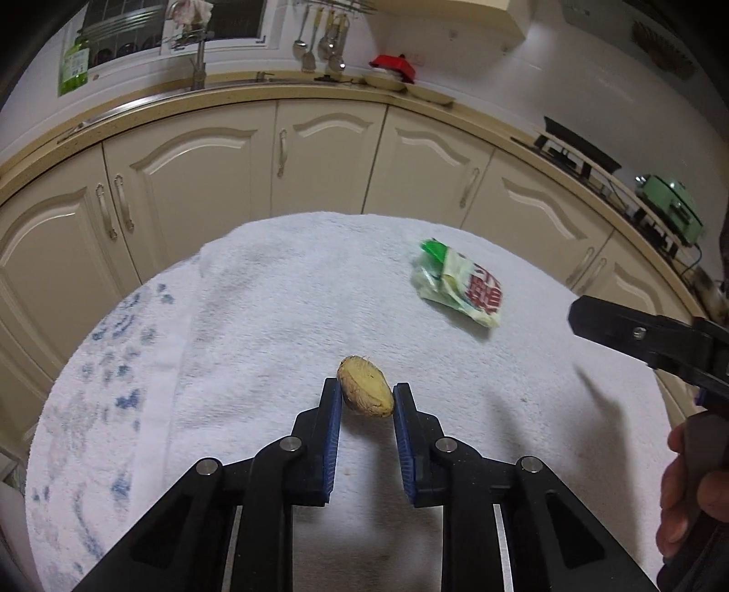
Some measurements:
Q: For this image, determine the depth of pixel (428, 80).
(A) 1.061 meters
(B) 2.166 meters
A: A
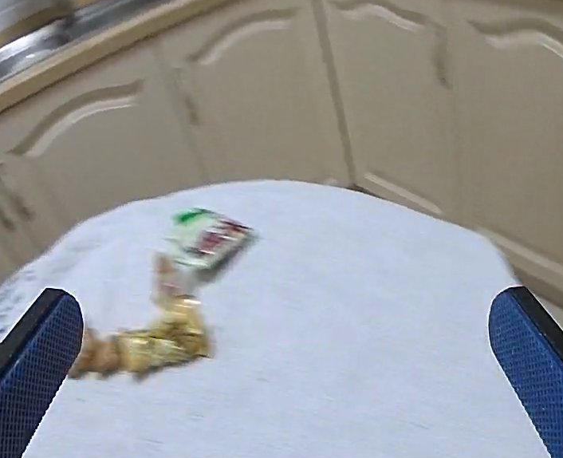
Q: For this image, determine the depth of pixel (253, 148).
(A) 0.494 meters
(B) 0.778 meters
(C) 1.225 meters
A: C
